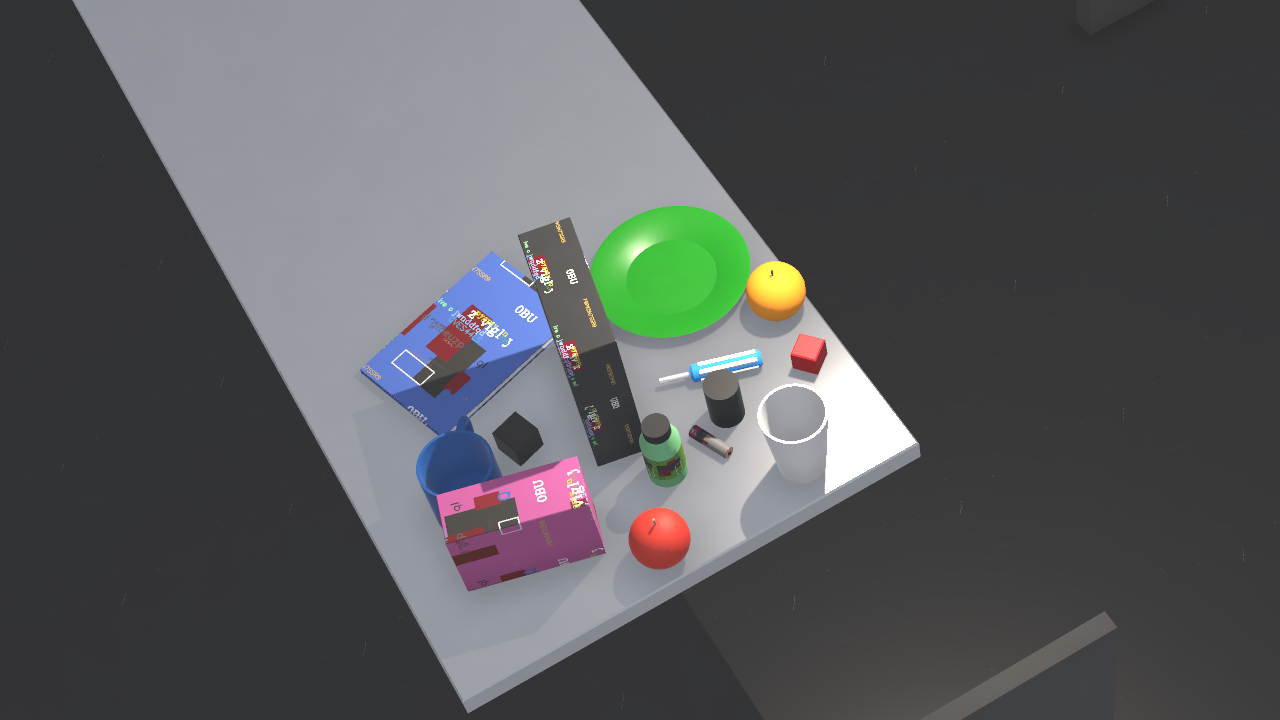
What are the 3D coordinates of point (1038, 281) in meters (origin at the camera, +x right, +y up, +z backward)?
(0.627, 0.124, -3.505)

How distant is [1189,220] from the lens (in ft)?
11.560

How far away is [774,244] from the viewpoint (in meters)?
3.628

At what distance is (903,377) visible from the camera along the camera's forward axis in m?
3.447

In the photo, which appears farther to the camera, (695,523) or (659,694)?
(659,694)

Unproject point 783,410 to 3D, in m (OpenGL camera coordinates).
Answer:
(0.149, -0.052, -2.309)

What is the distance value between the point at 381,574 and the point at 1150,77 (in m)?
1.504

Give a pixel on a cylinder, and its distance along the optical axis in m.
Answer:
(723, 398), 2.339 m

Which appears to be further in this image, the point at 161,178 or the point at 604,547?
the point at 161,178

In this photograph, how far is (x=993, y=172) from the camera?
11.935 ft

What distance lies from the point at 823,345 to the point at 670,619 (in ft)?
3.223

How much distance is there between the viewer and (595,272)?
2.509m

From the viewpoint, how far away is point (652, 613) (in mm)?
3289

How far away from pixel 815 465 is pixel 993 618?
0.987 meters

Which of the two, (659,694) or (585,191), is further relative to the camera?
(659,694)

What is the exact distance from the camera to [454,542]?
7.349 ft

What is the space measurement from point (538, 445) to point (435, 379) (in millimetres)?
153

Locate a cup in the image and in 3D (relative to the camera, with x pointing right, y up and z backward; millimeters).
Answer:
[796, 431], at (164, -75, -2339)

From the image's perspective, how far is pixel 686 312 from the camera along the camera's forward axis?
8.105 feet
